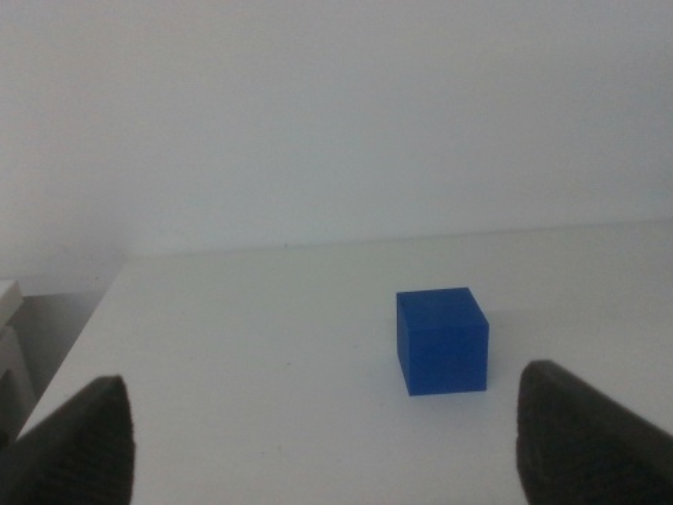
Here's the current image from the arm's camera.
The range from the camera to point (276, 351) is 485 mm.
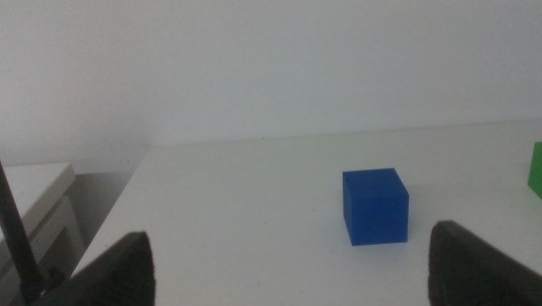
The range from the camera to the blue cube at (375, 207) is 404 mm.
